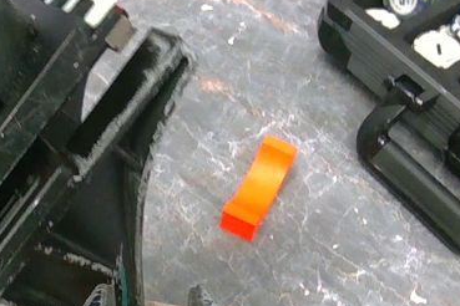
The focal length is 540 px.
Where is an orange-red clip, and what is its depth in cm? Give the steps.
Location: (246, 210)
Edge pixels: (232, 233), (284, 142)
Size in the image = √((284 − 232)² + (233 − 142)²) = 105 px
Physical size ≈ 7.8 cm
Distance = focal length × physical size / size in the image = 540 × 7.8 / 105 = 40.1 cm
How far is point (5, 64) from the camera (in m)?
0.158
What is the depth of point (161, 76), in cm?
15.9
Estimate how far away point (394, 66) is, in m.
0.398
